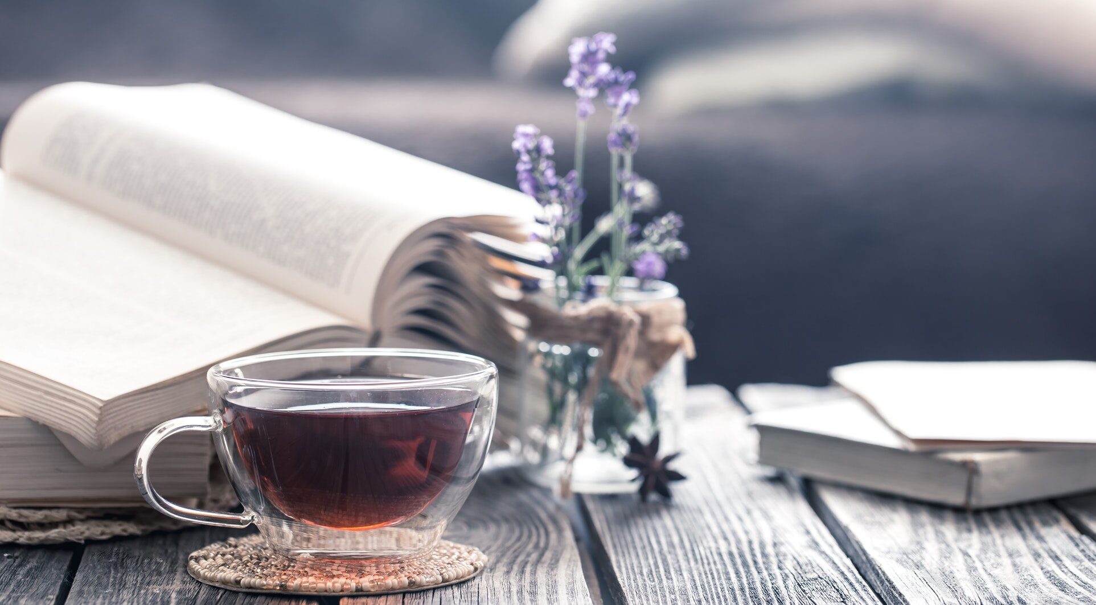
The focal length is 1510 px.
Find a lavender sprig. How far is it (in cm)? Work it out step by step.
Pixel: (623, 181)
Endpoints: (577, 38), (612, 295)
Size in the image = sqrt((612 - 577)^2 + (295 - 38)^2) = 259 px
Physical size ≈ 10.9 cm
Distance from the camera = focal length * physical size / size in the image = 1510 * 10.9 / 259 = 63.5 cm
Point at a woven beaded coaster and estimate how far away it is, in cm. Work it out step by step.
Pixel: (327, 575)
Endpoints: (187, 568), (482, 570)
Size in the image = sqrt((482 - 187)^2 + (570 - 568)^2) = 295 px
Physical size ≈ 10.3 cm
Distance from the camera = focal length * physical size / size in the image = 1510 * 10.3 / 295 = 52.7 cm
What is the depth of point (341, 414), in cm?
51.0
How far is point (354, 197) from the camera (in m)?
0.67
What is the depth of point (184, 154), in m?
0.72
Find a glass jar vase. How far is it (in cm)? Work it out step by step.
Pixel: (607, 410)
Endpoints: (555, 486), (649, 280)
Size in the image = sqrt((649 - 555)^2 + (486 - 280)^2) = 226 px
Physical size ≈ 9.7 cm
Distance from the camera = focal length * physical size / size in the image = 1510 * 9.7 / 226 = 64.8 cm
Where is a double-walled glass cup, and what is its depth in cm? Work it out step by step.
Pixel: (341, 447)
Endpoints: (137, 464), (489, 434)
Size in the image = sqrt((489 - 137)^2 + (464 - 434)^2) = 353 px
Physical size ≈ 12.2 cm
Distance from the camera = focal length * physical size / size in the image = 1510 * 12.2 / 353 = 52.2 cm
